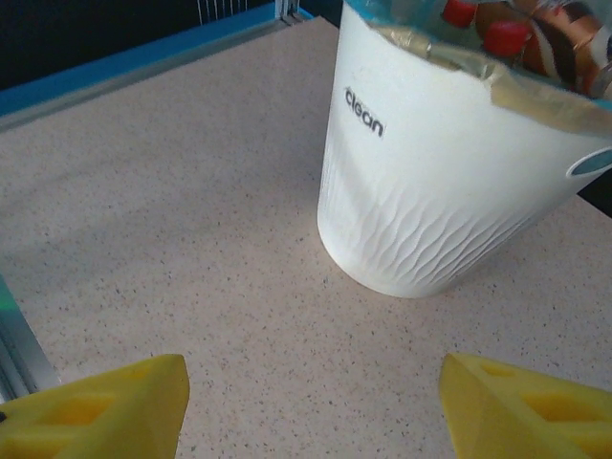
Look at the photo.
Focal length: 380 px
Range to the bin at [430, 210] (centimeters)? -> 29.1 centimeters
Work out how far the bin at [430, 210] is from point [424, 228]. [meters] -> 0.026 meters
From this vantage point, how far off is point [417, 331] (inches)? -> 17.1 inches
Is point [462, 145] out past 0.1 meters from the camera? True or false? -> true
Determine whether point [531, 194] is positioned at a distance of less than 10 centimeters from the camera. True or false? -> false
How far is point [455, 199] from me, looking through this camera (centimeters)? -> 26.9 centimeters
